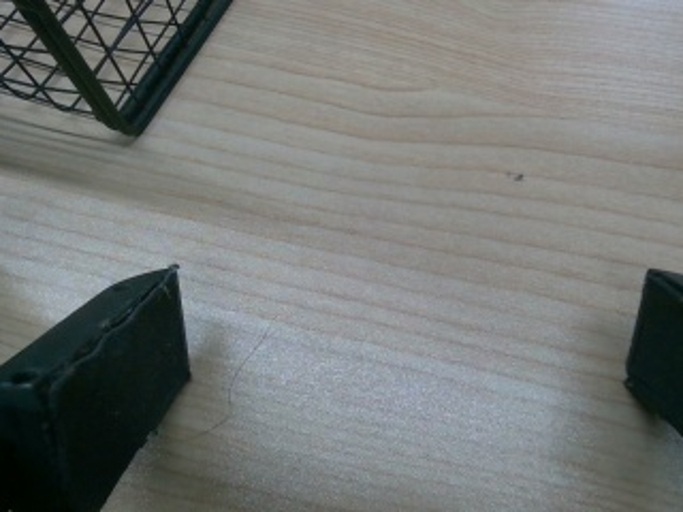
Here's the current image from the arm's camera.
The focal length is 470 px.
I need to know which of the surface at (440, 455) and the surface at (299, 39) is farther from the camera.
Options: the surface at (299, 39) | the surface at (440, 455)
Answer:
the surface at (299, 39)
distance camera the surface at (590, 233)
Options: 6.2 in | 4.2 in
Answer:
4.2 in
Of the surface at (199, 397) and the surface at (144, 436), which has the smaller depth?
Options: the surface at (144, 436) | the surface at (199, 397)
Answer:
the surface at (144, 436)
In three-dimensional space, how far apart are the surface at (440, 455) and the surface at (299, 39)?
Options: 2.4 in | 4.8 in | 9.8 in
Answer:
4.8 in
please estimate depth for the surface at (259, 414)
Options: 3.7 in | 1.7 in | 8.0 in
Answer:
3.7 in
